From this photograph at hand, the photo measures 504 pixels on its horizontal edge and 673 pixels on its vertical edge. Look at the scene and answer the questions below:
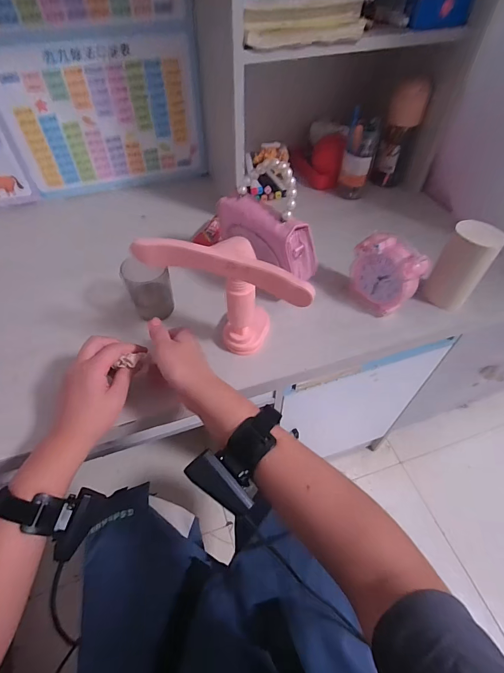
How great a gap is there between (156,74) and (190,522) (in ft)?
2.671

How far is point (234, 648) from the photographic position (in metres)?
0.429

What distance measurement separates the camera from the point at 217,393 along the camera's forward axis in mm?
348

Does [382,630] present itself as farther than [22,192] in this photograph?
No

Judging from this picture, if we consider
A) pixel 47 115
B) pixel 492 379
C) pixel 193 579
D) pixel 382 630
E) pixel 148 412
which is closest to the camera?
pixel 382 630

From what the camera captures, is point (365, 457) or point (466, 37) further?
point (365, 457)

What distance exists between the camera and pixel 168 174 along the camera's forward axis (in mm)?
787

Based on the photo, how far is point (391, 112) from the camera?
71.4 centimetres

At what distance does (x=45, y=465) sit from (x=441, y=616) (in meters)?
0.361

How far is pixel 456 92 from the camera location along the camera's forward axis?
2.116ft

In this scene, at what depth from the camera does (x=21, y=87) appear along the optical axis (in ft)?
1.997

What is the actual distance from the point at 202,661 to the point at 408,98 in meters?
0.963

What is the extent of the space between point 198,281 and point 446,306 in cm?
38.8

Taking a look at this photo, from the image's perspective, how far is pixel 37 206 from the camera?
2.331 feet

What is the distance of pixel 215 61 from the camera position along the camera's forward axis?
669 mm

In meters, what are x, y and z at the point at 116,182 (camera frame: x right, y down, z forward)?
(-0.285, -0.318, 0.753)

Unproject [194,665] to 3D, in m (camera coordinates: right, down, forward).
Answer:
(-0.073, 0.415, 0.418)

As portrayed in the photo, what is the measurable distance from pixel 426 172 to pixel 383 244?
35.8 centimetres

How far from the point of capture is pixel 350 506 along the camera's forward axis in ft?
0.984

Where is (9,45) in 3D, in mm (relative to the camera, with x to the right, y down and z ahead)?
(-378, -449, 572)

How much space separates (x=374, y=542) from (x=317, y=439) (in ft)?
2.904

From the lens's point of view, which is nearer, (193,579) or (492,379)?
(193,579)

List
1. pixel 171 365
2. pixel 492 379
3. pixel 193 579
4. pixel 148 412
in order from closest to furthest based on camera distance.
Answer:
pixel 171 365 < pixel 148 412 < pixel 193 579 < pixel 492 379
